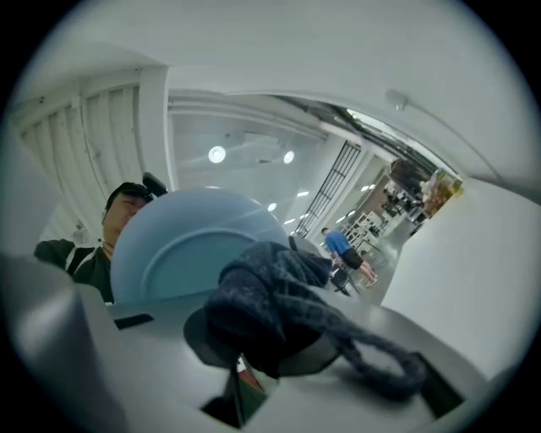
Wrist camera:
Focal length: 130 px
**I'd like the distance from the camera to the spot at (241, 123). I need it in metres.**
~3.55 metres

**Need the closer of the spot at (259, 198) and the spot at (348, 260) to the camera.**
The spot at (348, 260)

**Looking at this photo, is the spot at (289, 152) or the spot at (261, 118) farther from where the picture was taken?**
The spot at (289, 152)

**What distance is there between the spot at (261, 118) and the spot at (259, 198)? I need it in metres.**
~3.46 metres

**whats closer to the camera the spot at (292, 161) or the spot at (307, 183)**
The spot at (292, 161)

